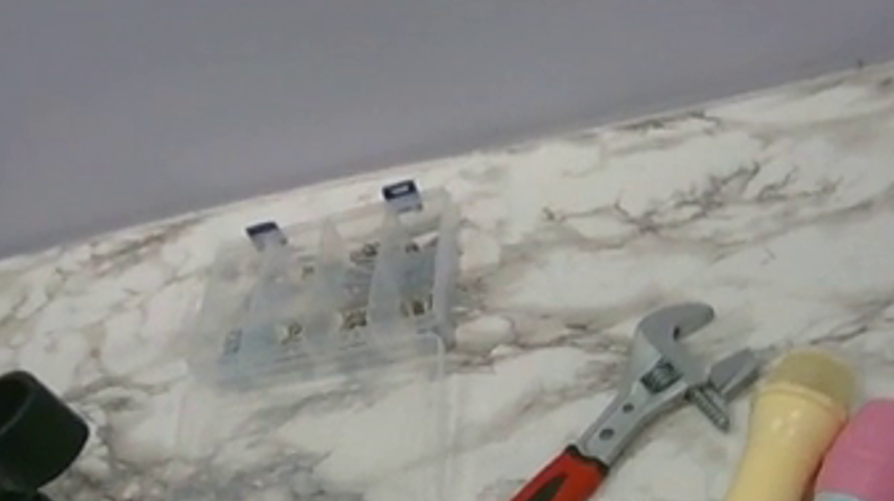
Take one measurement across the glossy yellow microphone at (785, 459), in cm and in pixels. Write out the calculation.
Actual size ~ 3.5 cm
Opposite edges: (748, 440), (814, 474)
Size in the image = sqrt((814 - 748)**2 + (474 - 440)**2) = 74 px
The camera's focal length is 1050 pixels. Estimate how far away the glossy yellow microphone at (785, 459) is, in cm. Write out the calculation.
Distance = focal length * actual size / size in the image = 1050 * 3.5 / 74 = 49.7 cm
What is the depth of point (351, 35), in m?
0.793
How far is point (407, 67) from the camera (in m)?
0.805
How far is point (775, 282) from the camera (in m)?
0.637
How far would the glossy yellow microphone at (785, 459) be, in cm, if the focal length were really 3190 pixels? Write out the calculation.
Distance = focal length * actual size / size in the image = 3190 * 3.5 / 74 = 150.9 cm
